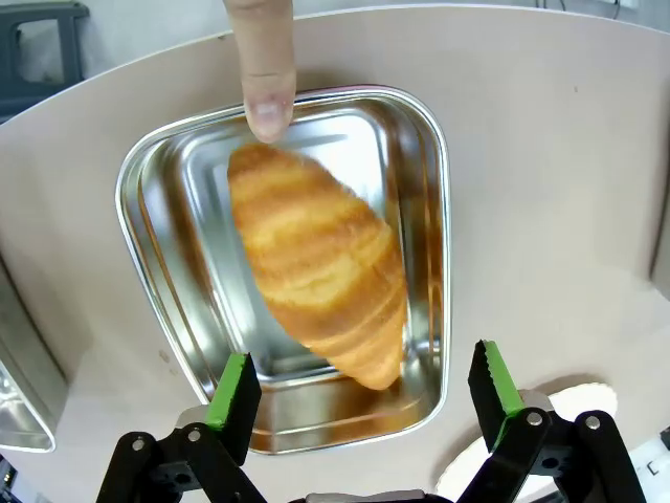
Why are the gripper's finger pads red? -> They're green, not red.
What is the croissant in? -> A shiny metal tray.
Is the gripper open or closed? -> The gripper is open.
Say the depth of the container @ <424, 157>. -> Roughly 0.150 m
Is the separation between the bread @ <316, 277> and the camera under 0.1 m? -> No
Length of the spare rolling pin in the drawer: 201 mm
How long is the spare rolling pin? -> The spare rolling pin is 201 mm long.
